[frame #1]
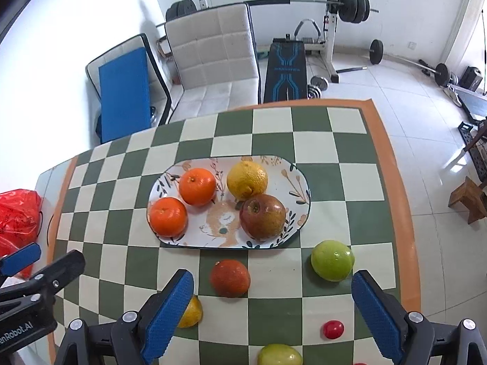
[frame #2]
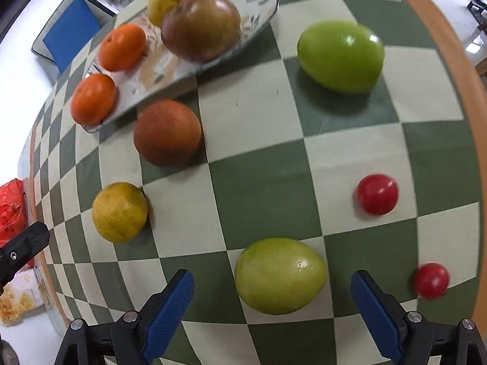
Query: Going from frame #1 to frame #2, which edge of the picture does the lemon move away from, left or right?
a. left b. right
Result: b
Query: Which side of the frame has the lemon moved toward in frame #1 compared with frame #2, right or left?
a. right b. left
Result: a
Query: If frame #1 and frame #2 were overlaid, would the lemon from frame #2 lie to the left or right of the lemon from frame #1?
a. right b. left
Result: b
